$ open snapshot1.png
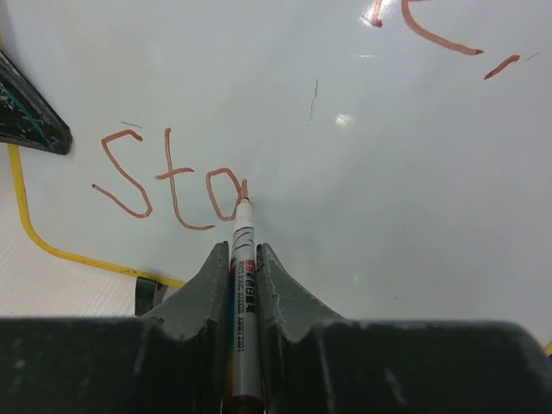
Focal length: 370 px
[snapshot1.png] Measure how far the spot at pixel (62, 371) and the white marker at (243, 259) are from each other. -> 4.0 inches
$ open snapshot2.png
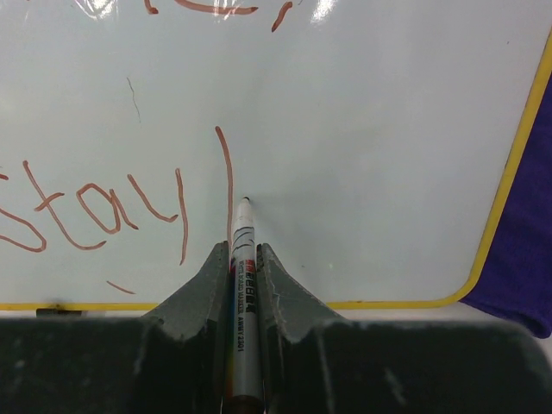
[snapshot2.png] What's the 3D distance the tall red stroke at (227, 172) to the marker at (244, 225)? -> 2.5 inches
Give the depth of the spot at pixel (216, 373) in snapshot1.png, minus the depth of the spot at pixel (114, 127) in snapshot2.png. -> -4.5 inches
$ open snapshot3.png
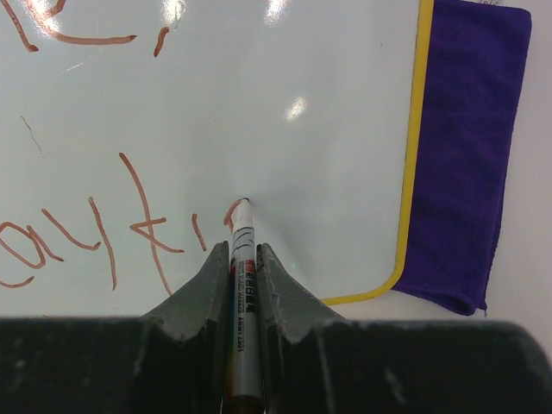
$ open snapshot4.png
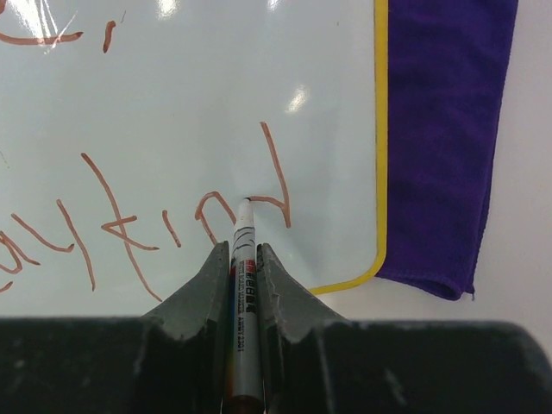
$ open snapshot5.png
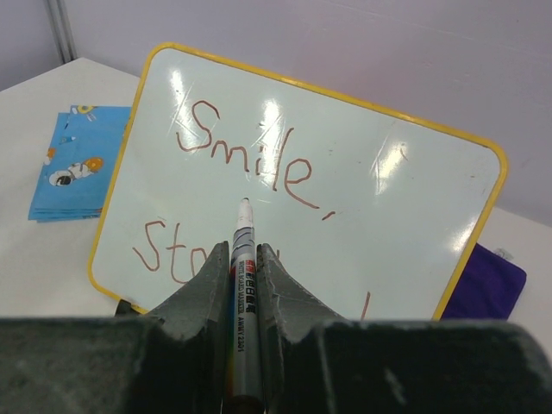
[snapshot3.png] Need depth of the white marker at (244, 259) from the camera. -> 5.0 inches
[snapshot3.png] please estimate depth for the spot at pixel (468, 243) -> 11.1 inches
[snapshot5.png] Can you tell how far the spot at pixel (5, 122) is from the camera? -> 25.0 inches
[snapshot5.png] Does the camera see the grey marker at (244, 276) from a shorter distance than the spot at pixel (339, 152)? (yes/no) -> Yes
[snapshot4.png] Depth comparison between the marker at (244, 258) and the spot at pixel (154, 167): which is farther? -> The spot at pixel (154, 167)
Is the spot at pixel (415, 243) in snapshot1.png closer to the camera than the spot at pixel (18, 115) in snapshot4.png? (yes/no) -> No
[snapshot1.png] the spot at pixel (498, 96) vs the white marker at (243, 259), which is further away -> The spot at pixel (498, 96)
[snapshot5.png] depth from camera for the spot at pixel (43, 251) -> 18.1 inches
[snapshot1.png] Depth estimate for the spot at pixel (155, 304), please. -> 9.6 inches
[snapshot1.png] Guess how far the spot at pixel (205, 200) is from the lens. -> 8.9 inches
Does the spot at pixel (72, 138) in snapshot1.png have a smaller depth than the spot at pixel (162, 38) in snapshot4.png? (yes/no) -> No
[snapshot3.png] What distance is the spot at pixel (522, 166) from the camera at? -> 12.4 inches
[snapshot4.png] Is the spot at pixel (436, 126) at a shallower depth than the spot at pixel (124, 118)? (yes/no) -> No
